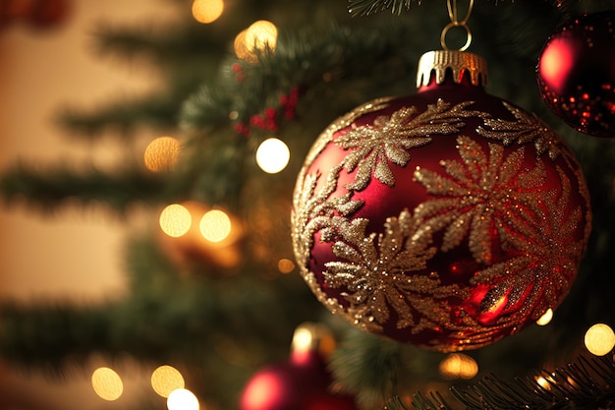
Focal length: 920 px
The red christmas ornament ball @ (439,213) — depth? 23 centimetres
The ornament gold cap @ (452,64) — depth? 26 centimetres
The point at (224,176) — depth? 35 centimetres
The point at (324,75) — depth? 31 centimetres
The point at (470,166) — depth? 23 centimetres
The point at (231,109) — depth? 32 centimetres
